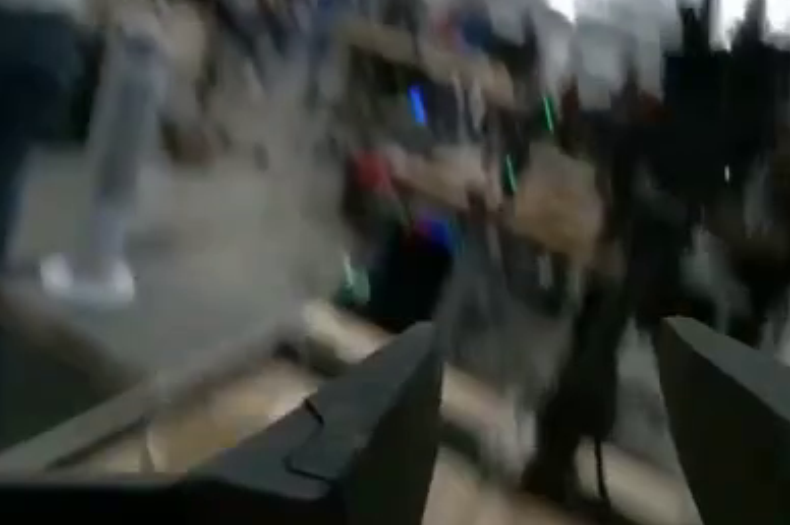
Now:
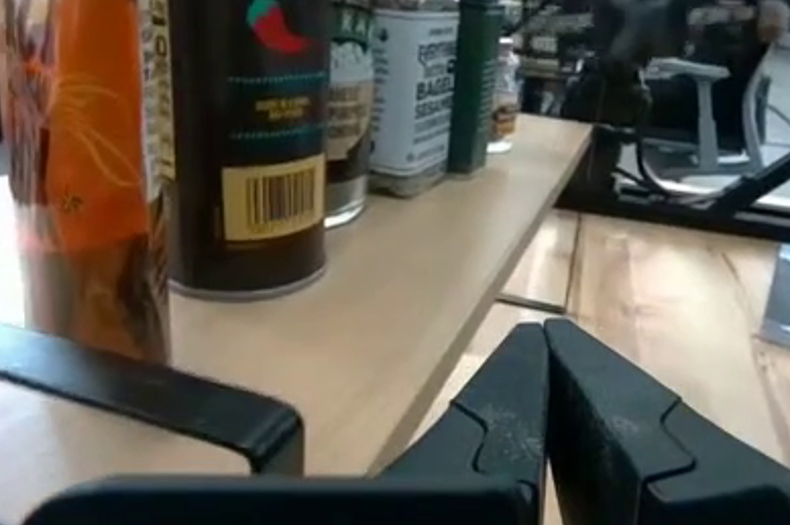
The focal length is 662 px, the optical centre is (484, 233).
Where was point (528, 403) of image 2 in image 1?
on the gripper
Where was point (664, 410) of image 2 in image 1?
on the gripper
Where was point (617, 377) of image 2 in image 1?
on the gripper
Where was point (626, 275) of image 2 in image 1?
out of view
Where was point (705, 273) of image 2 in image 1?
out of view
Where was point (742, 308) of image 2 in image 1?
out of view
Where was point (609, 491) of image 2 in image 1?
on the gripper
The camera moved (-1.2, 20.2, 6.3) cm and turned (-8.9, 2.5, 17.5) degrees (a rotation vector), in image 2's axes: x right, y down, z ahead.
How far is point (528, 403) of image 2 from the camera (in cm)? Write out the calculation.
In image 1: it moves with the camera, so can't triangulate
Depth by eye ≈ 7.3 cm
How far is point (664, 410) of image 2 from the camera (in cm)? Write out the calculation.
In image 1: it moves with the camera, so can't triangulate
Depth by eye ≈ 7.2 cm
